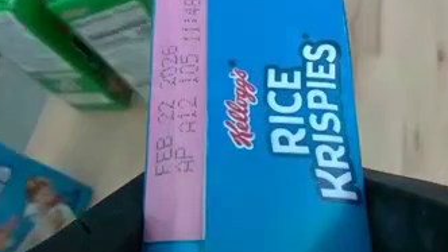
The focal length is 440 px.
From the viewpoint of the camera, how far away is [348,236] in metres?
0.078

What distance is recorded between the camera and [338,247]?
0.077 metres

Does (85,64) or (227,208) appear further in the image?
(85,64)

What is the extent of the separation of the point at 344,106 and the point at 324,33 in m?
0.018

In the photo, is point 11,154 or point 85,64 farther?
point 85,64

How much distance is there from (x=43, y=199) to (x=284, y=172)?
0.203 metres

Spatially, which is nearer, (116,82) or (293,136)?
(293,136)

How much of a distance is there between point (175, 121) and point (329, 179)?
30 mm

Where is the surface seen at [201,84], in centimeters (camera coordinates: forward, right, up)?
(8.6, -0.5, 0.8)

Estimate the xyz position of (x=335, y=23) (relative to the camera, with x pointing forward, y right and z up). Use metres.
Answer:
(0.095, 0.024, 0.022)

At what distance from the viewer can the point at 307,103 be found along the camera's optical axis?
0.284 ft

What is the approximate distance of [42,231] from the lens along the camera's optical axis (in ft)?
0.816

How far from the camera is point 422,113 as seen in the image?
1.309 ft

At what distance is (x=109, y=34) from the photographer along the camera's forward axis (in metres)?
0.218

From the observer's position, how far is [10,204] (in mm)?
223

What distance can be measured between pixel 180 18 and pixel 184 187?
37 millimetres

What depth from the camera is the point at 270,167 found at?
8.0 cm
